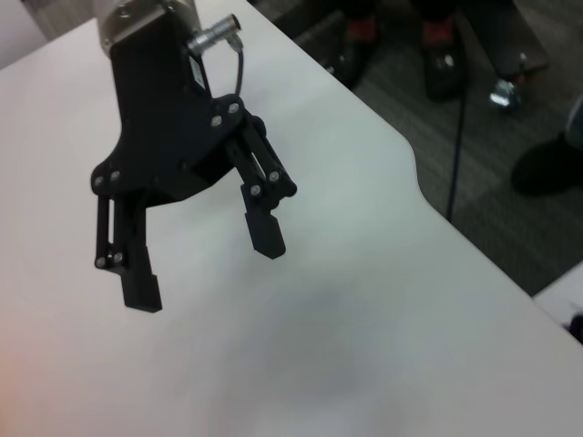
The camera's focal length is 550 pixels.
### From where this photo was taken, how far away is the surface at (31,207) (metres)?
Close to 0.451 metres.

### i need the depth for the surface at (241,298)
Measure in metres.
That's 0.349 metres.

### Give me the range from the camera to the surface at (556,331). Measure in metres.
0.290 metres from the camera.

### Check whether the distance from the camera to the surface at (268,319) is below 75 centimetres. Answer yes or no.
yes

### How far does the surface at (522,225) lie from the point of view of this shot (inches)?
Around 36.0 inches.

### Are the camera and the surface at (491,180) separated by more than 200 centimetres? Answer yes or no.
no

